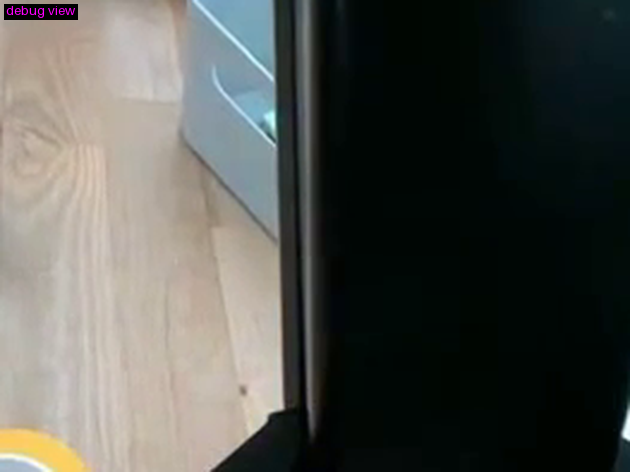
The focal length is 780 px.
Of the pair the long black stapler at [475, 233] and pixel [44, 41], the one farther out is pixel [44, 41].
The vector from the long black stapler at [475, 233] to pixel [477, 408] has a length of 0.7 in.
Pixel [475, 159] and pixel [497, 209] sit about 0.2 in from each other.
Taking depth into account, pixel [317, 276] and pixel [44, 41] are 16.3 in apart.
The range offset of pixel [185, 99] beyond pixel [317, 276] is 12.8 in.
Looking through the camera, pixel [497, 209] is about 2.6 in away.
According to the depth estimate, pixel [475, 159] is 2.5 in from the camera.
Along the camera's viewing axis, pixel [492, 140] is 2.5 in out.
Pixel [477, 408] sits 2.9 in from the camera.
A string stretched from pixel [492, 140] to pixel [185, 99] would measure 13.5 in.
